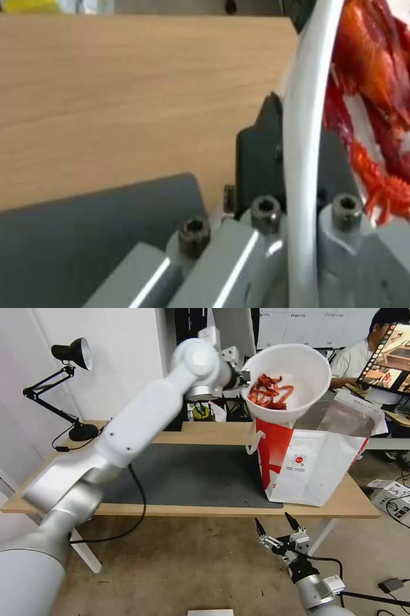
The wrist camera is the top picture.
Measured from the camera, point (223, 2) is 206.7 centimetres away.
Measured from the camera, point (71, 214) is 46.2 centimetres away.
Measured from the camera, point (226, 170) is 56.0 centimetres away.
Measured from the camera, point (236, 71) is 67.0 centimetres away.
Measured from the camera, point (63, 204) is 46.3 centimetres away.
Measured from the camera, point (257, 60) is 70.1 centimetres away.
